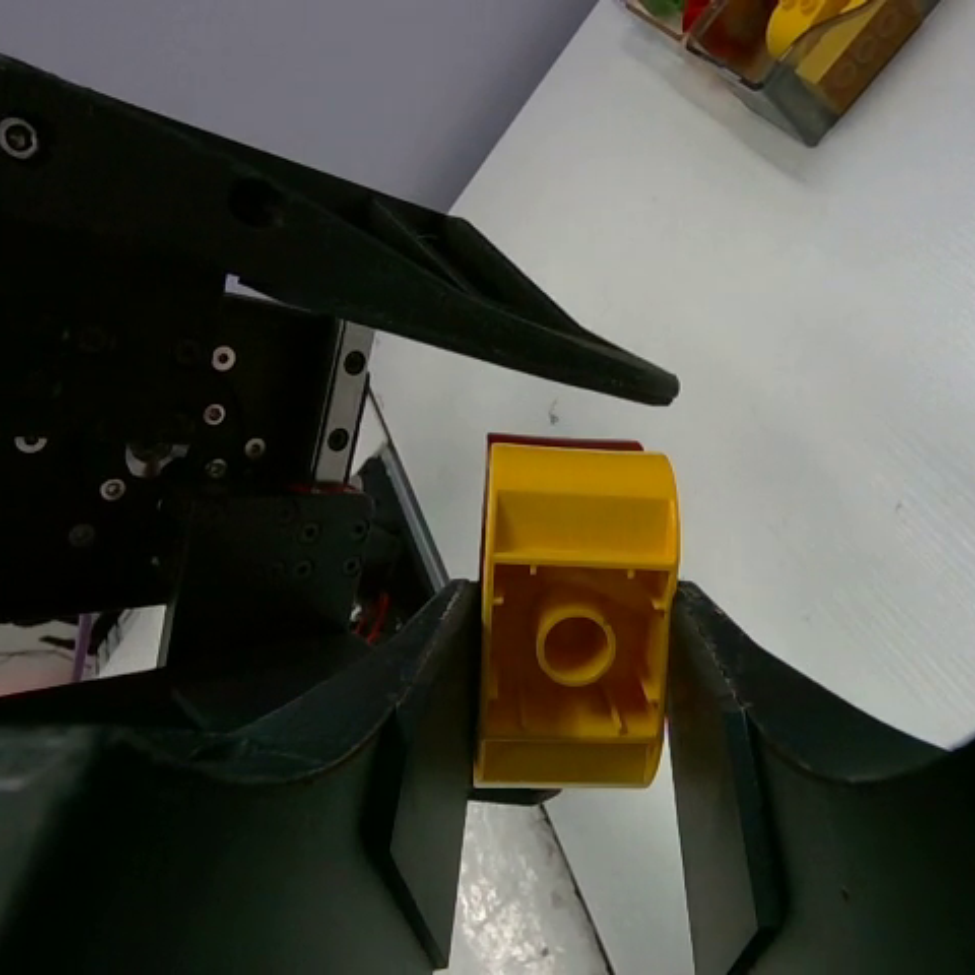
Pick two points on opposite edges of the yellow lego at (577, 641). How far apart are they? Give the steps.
Real size: about 5.8 cm
Opposite edges: (573, 785), (583, 446)
Size in the image = sqrt((583 - 573)^2 + (785 - 446)^2) = 339 px
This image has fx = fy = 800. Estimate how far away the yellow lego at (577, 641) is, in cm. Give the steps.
Depth = focal length * real size / size in the image = 800 * 5.8 / 339 = 13.7 cm
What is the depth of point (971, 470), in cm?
35.3
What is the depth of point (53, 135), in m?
0.119
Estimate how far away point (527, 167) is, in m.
0.657
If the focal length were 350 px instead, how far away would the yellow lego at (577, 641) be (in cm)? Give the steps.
Depth = focal length * real size / size in the image = 350 * 5.8 / 339 = 6.0 cm
